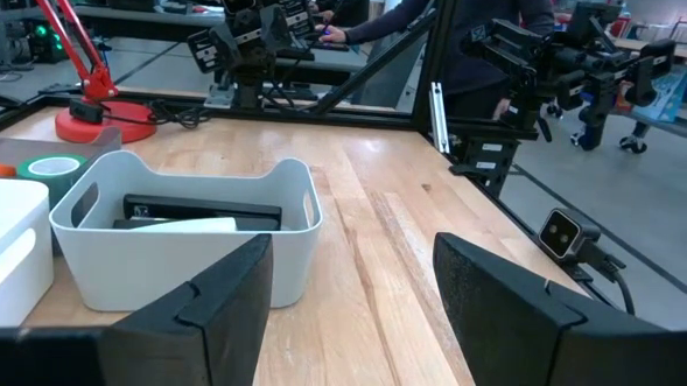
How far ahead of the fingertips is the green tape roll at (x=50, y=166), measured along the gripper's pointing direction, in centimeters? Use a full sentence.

The approach-axis offset between the TCP and the green tape roll at (x=50, y=166) is 26.5 centimeters.

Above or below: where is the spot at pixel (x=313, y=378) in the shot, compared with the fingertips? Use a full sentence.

In the shot, the spot at pixel (x=313, y=378) is below the fingertips.

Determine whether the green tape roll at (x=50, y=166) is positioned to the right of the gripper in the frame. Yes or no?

no

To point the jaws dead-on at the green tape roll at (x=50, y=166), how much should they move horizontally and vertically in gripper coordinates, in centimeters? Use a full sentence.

The in-plane displacement from the gripper axis to the green tape roll at (x=50, y=166) amounts to 28.2 centimeters left and 6.1 centimeters down.

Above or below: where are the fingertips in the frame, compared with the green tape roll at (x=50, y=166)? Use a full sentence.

The fingertips appear below the green tape roll at (x=50, y=166) in the frame.

